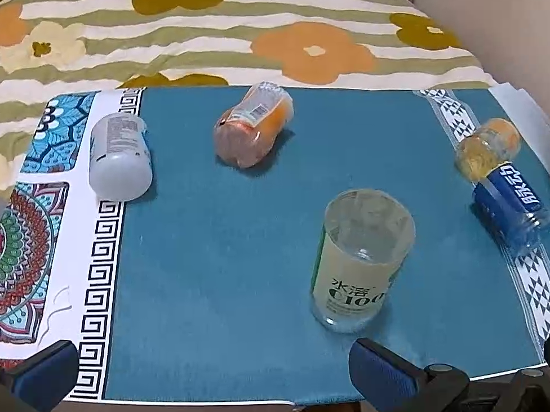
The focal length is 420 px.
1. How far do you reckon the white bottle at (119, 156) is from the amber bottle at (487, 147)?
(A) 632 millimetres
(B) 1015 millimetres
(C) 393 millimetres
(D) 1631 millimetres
C
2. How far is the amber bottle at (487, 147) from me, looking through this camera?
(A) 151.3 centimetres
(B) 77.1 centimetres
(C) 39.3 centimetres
C
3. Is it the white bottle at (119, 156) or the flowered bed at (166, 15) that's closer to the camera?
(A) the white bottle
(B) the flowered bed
A
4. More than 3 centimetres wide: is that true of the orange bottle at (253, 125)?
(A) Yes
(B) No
A
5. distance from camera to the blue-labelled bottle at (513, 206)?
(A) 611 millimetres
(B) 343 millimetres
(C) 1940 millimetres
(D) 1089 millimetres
B
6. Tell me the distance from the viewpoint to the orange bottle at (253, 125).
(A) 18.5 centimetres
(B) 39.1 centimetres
B
